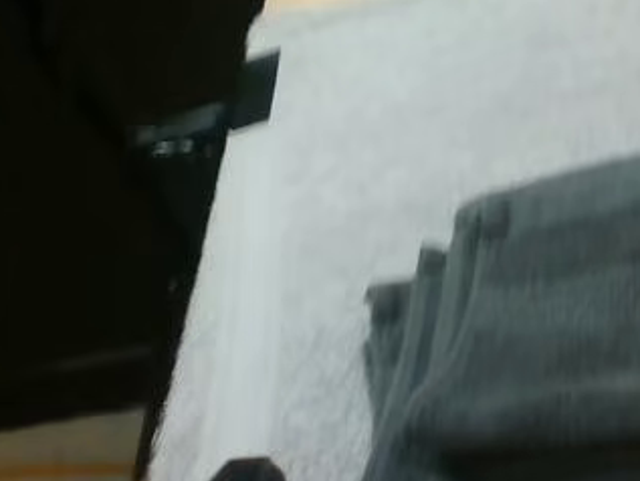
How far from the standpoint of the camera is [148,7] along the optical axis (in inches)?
44.48

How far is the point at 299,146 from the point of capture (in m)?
0.697

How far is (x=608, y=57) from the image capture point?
655mm

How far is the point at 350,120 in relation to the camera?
0.702 meters

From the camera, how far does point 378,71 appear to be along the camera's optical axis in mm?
735

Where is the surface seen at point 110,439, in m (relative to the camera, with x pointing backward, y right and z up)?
(-1.743, -0.289, -0.276)

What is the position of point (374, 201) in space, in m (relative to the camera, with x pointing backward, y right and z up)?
(-0.628, 0.028, 0.020)

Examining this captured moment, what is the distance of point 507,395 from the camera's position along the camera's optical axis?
1.270 feet

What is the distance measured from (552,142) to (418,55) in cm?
14.9

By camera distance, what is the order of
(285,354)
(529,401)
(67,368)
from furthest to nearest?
(67,368) → (285,354) → (529,401)

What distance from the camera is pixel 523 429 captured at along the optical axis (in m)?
0.380

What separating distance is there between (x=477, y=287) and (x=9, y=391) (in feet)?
4.258

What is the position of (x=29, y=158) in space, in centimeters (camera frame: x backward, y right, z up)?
(-135.3, -30.8, 8.7)

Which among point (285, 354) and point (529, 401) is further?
point (285, 354)

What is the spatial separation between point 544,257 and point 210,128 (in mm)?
361

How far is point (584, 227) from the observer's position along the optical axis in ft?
1.420

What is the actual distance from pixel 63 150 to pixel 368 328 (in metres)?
0.863

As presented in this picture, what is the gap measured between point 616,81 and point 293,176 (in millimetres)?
180

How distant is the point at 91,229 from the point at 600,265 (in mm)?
1062

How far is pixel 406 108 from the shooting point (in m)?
0.690

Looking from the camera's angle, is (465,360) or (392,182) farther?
(392,182)

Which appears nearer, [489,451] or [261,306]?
[489,451]

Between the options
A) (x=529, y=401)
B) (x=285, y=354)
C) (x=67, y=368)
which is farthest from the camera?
(x=67, y=368)
